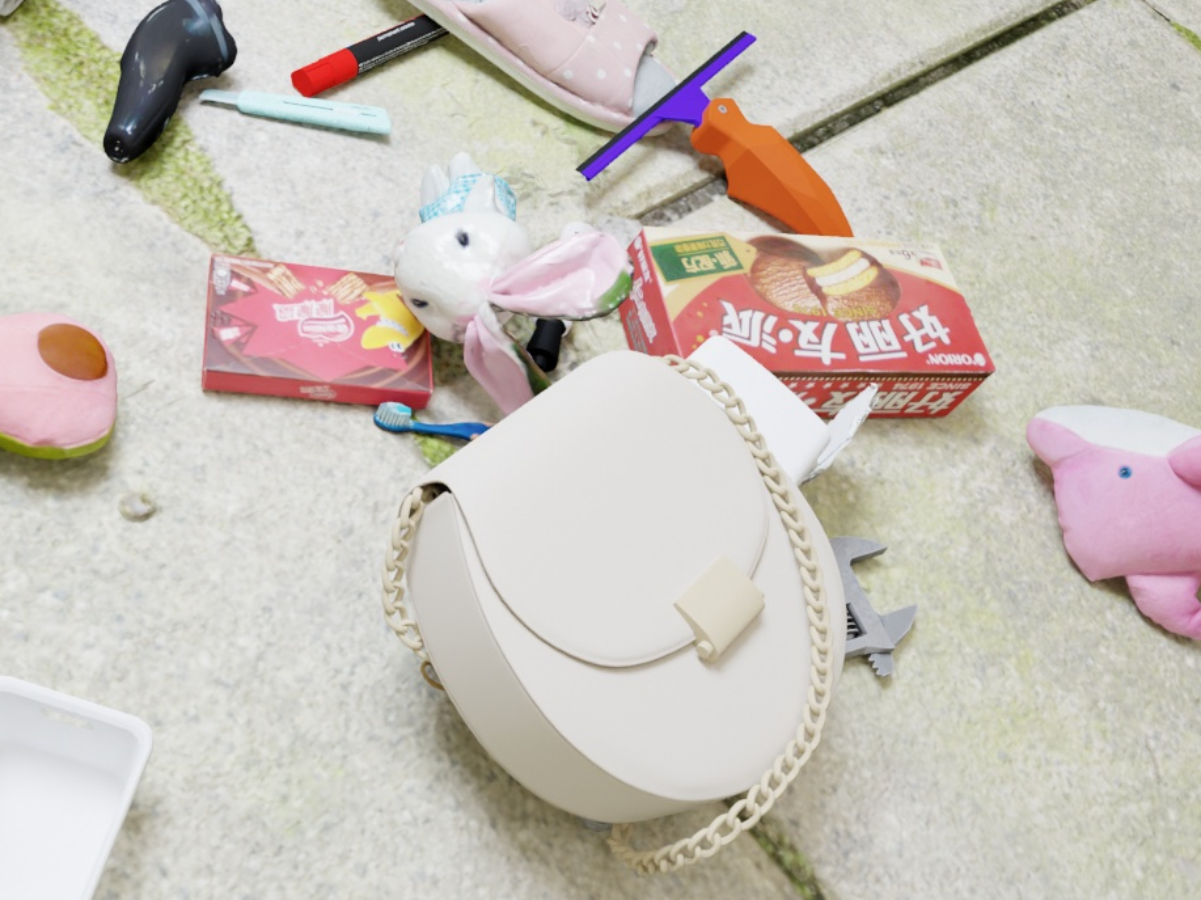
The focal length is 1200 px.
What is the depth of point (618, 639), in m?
0.54
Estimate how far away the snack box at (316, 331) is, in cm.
71.7
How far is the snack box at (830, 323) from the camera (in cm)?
80.3
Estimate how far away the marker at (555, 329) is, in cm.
78.2
